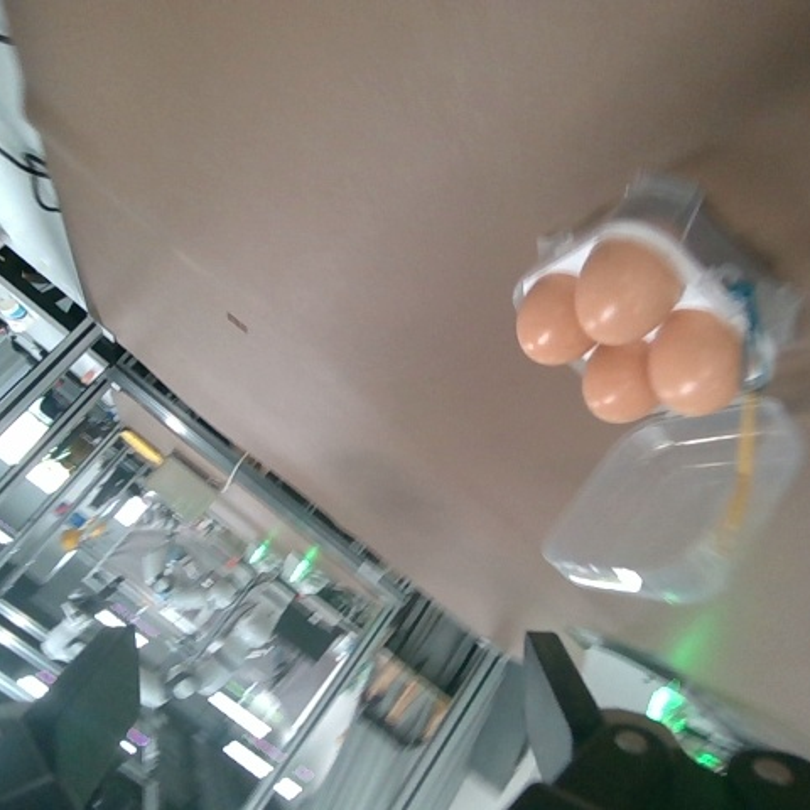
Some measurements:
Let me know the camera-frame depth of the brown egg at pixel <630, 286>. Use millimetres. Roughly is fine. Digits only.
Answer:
256
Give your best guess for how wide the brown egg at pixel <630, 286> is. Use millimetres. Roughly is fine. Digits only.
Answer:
37
